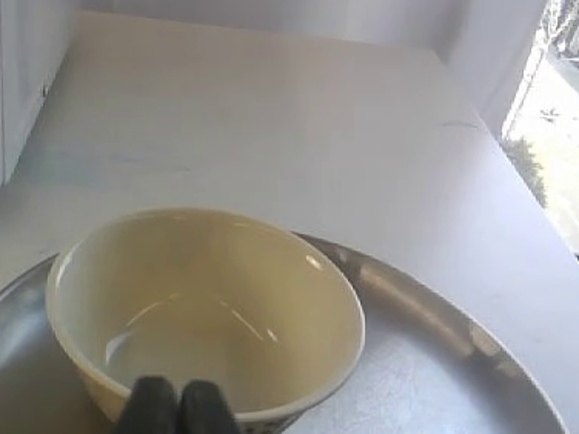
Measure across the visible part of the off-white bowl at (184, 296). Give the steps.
Real size ≈ 12.9 cm
Opposite edges: (46, 298), (362, 343)
Size in pixels = sqrt((362 - 46)^2 + (343 - 298)^2) = 319 px
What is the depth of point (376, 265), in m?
0.41
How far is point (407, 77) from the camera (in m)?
0.69
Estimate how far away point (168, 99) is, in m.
0.60
